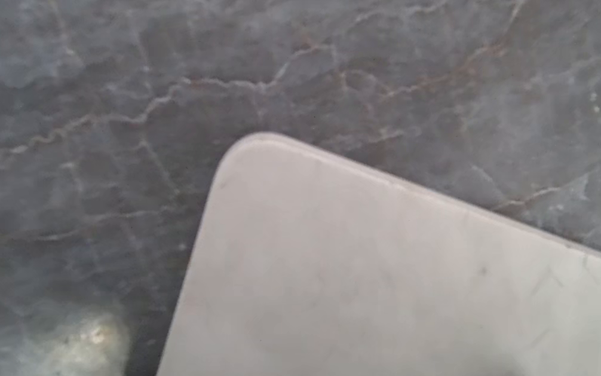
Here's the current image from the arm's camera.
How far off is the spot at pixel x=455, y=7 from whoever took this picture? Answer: 8.2 cm
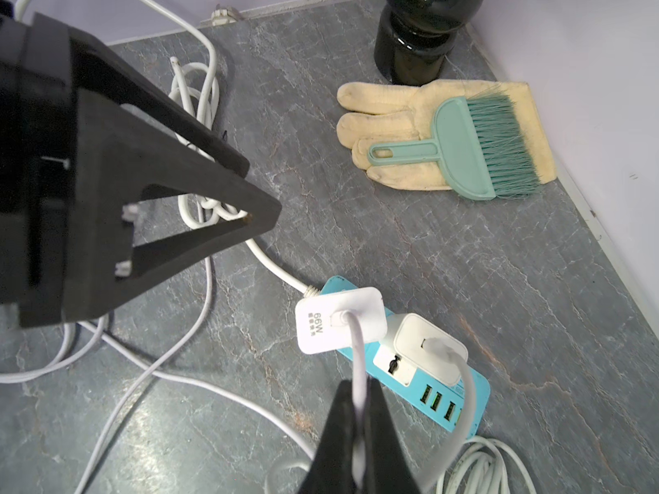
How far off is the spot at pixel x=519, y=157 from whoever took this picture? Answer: 29.3 cm
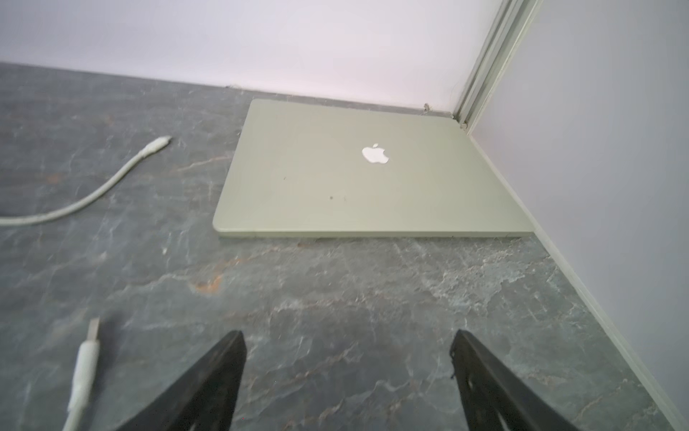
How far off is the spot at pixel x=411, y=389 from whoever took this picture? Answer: 14.6 cm
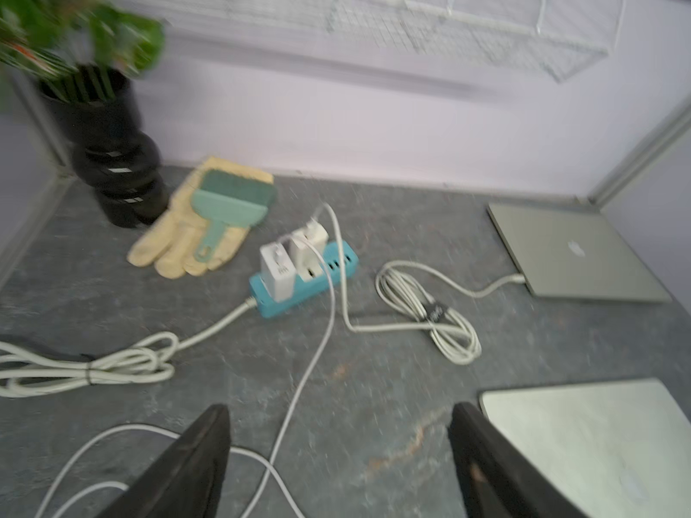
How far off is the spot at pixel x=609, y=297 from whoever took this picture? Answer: 54.3 cm
